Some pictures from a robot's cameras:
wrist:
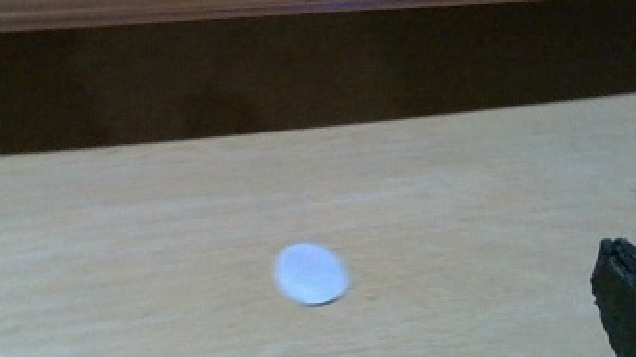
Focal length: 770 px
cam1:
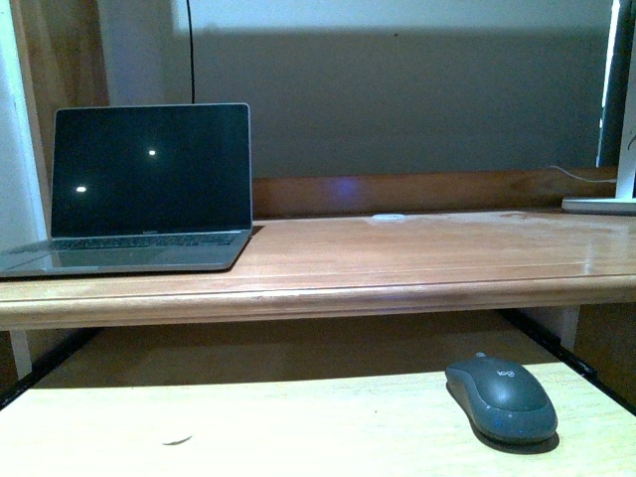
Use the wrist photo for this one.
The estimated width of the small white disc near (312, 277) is 2.6 centimetres.
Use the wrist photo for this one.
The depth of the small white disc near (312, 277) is 26.5 centimetres.
